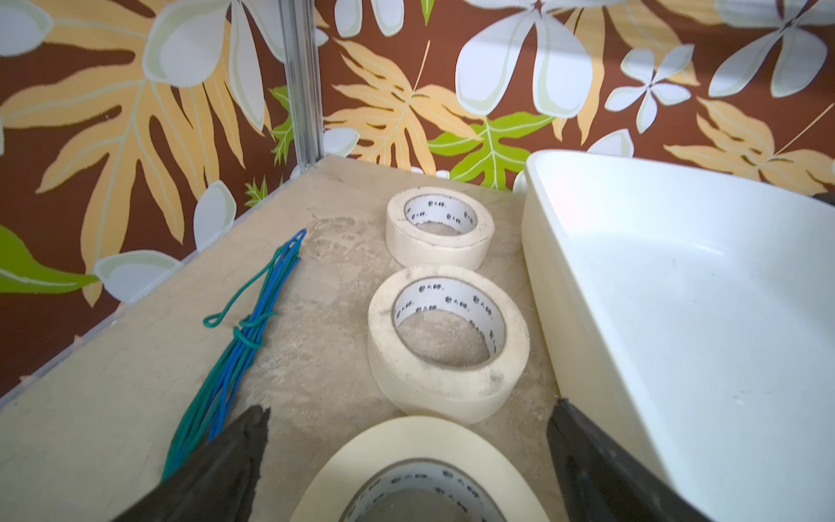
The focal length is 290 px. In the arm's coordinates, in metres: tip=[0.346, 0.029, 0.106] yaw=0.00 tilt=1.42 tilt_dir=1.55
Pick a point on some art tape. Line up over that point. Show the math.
Art tape: pixel (427, 453)
Where the gripper would land: (393, 519)
Gap right in the image ≈ 0.013 m
Gap up in the image ≈ 0.016 m
Image right, in the arm's axes = (cos(yaw), sin(yaw)) = (cos(0.00), sin(0.00)) = (1.000, 0.000)
Image up, in the arm's axes = (-sin(yaw), cos(yaw)) = (0.000, 1.000)
Move = gap right * image right + gap up * image up = 0.013 * (1.000, 0.000) + 0.016 * (0.000, 1.000) = (0.013, 0.016) m
Goal = tip + move = (0.346, 0.029) + (0.013, 0.016) = (0.359, 0.045) m
Distance to move = sqrt(0.013^2 + 0.016^2) = 0.021 m
Lined up to begin with (within 0.02 m)? 0.021 >= 0.02, so no
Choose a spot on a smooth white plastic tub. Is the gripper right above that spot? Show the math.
Smooth white plastic tub: pixel (683, 262)
Where the gripper would land: (393, 519)
Gap right in the image ≈ 0.330 m
Gap up in the image ≈ 0.231 m
Image right, in the arm's axes = (cos(yaw), sin(yaw)) = (cos(0.00), sin(0.00)) = (1.000, 0.000)
Image up, in the arm's axes = (-sin(yaw), cos(yaw)) = (0.000, 1.000)
Move = gap right * image right + gap up * image up = 0.330 * (1.000, 0.000) + 0.231 * (0.000, 1.000) = (0.330, 0.231) m
Goal = tip + move = (0.346, 0.029) + (0.330, 0.231) = (0.676, 0.260) m
Distance to move = sqrt(0.330^2 + 0.231^2) = 0.403 m
Lined up (within 0.02 m)? 0.403 >= 0.02, so no
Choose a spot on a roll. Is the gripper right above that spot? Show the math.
Roll: pixel (427, 203)
Where the gripper would land: (393, 519)
Gap right in the image ≈ 0.023 m
Gap up in the image ≈ 0.271 m
Image right, in the arm's axes = (cos(yaw), sin(yaw)) = (cos(0.00), sin(0.00)) = (1.000, 0.000)
Image up, in the arm's axes = (-sin(yaw), cos(yaw)) = (0.000, 1.000)
Move = gap right * image right + gap up * image up = 0.023 * (1.000, 0.000) + 0.271 * (0.000, 1.000) = (0.023, 0.271) m
Goal = tip + move = (0.346, 0.029) + (0.023, 0.271) = (0.369, 0.300) m
Distance to move = sqrt(0.023^2 + 0.271^2) = 0.272 m
Lined up (within 0.02 m)? 0.272 >= 0.02, so no
